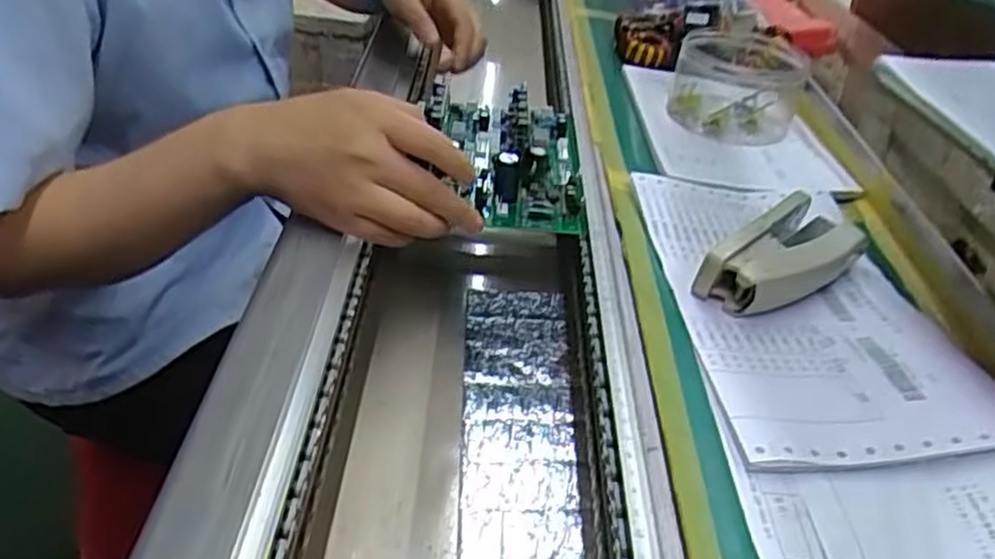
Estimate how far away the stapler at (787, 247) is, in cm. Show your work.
Endpoints: (725, 310), (852, 223)
Actual span ≈ 8.7 cm
Span in pixels = √((852 − 725)² + (310 − 223)²) = 154 px
Focal length ≈ 770 px
Distance = focal length × actual span ÷ span in pixels = 770 × 8.7 ÷ 154 = 43.5 cm
